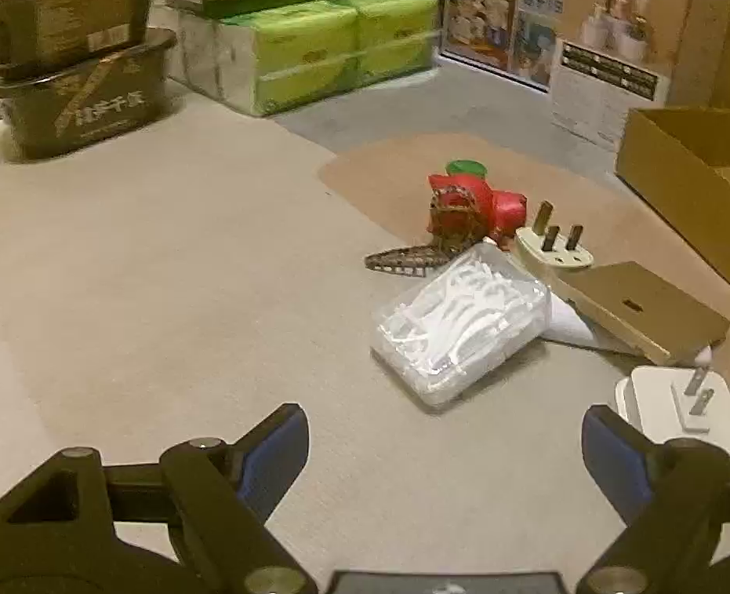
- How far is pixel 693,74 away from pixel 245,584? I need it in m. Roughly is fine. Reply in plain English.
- Best guess: 0.58 m.
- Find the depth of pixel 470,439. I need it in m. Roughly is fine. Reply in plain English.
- 0.27 m or so.
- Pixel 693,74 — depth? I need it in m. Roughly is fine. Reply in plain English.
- Roughly 0.47 m.
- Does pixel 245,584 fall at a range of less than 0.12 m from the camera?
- yes
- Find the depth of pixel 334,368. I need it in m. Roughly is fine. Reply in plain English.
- Its depth is about 0.31 m.
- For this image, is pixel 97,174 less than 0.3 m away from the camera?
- no
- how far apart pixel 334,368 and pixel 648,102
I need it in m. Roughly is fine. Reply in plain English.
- roughly 0.39 m
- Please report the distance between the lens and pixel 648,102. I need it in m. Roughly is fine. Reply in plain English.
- 0.47 m, roughly.
